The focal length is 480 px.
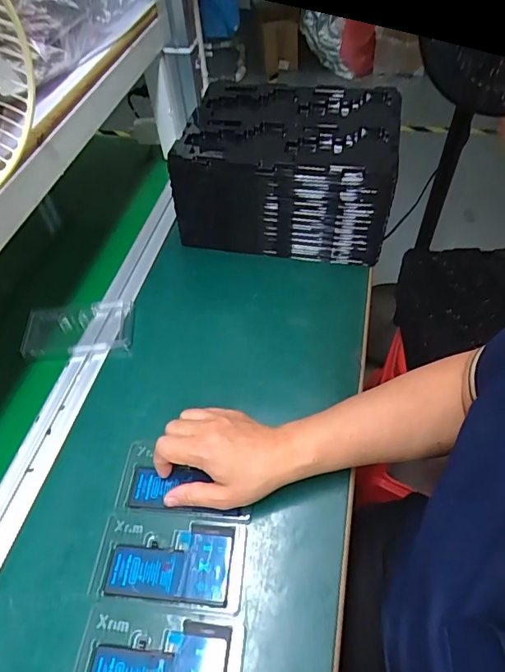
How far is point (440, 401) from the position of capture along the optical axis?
0.44 metres

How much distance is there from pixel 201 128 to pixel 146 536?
48.9 centimetres

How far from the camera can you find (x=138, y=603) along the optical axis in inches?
15.42

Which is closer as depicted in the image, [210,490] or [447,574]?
[447,574]

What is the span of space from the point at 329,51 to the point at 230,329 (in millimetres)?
1488

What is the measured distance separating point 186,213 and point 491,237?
140.7 centimetres

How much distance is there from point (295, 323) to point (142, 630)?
1.166 ft

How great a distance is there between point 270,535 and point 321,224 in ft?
1.20

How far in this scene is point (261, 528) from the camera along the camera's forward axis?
1.416 feet

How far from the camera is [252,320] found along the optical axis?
59.6 cm

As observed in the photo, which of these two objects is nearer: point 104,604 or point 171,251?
point 104,604

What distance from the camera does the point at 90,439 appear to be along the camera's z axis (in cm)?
50.2

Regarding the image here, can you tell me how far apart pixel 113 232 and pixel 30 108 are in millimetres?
702

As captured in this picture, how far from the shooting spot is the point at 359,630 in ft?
1.67

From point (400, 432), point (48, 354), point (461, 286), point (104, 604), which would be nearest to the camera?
point (104, 604)

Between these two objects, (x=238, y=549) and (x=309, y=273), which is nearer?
(x=238, y=549)

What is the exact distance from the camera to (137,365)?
0.56m

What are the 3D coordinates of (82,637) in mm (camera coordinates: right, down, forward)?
(-135, 241, 378)

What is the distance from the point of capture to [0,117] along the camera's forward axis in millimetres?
389

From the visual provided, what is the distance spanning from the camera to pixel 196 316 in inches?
23.62

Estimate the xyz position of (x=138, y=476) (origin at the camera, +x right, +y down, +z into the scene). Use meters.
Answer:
(-0.111, 0.137, 0.463)

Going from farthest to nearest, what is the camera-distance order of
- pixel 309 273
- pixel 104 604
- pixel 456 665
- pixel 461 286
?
pixel 461 286, pixel 309 273, pixel 104 604, pixel 456 665

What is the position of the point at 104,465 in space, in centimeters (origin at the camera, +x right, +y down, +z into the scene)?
(-14.9, 13.1, 48.0)
